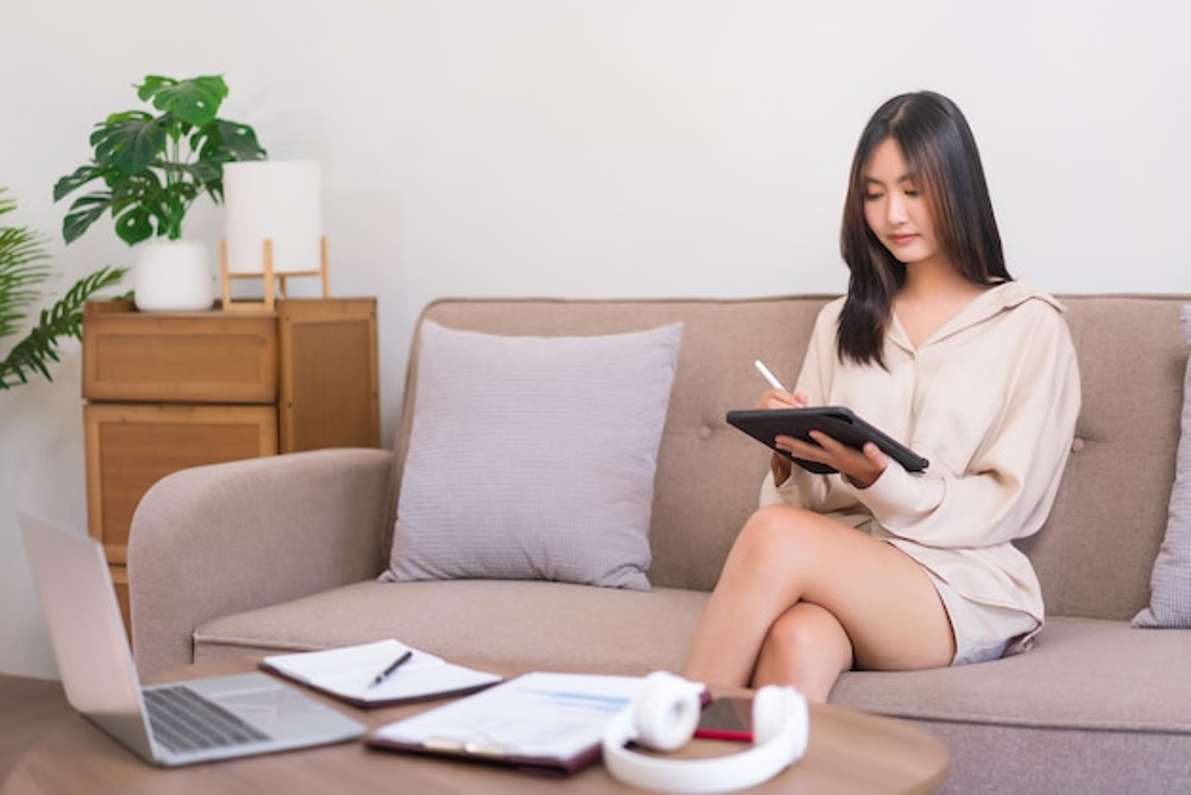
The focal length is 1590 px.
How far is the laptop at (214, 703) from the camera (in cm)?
151.3
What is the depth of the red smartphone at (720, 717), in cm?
147.9
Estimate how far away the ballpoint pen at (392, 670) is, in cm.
172.3
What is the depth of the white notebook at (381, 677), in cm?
170.9
